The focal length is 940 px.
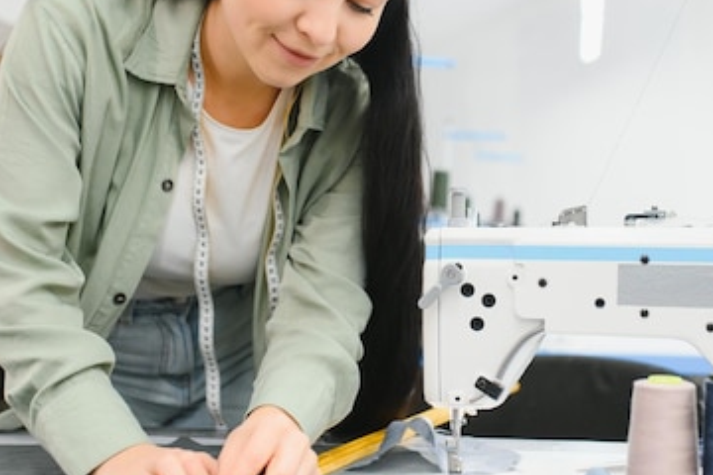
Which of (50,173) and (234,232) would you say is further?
(234,232)

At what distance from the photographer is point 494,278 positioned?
1160 millimetres

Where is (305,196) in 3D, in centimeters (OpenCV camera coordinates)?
(-7, -6, 131)

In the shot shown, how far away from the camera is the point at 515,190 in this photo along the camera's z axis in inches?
283

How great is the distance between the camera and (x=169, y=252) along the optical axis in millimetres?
1266

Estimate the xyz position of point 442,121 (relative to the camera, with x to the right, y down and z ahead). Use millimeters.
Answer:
(615, -825, 6622)

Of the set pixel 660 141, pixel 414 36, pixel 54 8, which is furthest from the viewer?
pixel 660 141

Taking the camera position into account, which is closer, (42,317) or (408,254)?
(42,317)

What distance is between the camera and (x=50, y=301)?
3.42ft

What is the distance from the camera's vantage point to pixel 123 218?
1.19 m

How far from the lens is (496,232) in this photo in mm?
1163

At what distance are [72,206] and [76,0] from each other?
0.83 ft

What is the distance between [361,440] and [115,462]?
375 mm

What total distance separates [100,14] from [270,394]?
1.64 ft

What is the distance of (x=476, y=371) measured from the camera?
3.85ft

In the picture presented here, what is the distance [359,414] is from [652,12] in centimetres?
511

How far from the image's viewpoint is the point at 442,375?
3.88 ft

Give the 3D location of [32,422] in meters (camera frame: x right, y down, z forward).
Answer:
(-0.34, 0.19, 1.02)

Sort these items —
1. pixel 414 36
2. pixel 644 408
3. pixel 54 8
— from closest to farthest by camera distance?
pixel 644 408, pixel 54 8, pixel 414 36

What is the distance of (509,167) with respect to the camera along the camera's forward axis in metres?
7.23

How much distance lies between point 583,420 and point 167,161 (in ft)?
3.20

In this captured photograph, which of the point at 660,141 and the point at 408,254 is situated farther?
the point at 660,141

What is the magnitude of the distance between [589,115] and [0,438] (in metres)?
5.94
